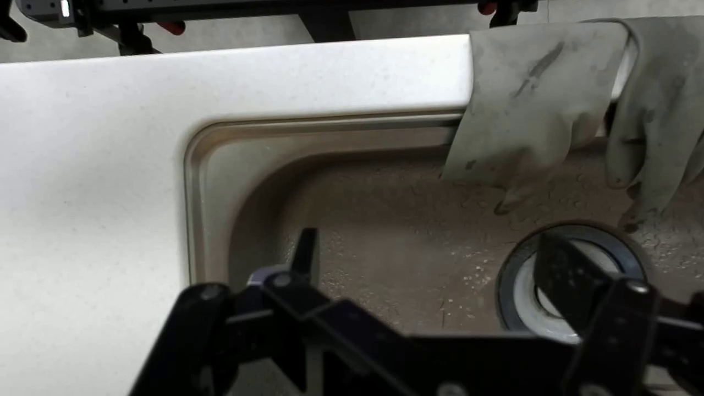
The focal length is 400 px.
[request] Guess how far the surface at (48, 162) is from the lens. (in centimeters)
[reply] ~36.2 cm
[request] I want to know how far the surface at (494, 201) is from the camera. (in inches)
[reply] ~20.7 in
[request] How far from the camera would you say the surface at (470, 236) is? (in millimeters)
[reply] ~537 mm
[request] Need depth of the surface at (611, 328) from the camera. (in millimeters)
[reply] ~90 mm
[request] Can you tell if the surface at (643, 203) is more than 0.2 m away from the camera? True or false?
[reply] true
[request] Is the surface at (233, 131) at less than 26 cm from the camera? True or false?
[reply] false
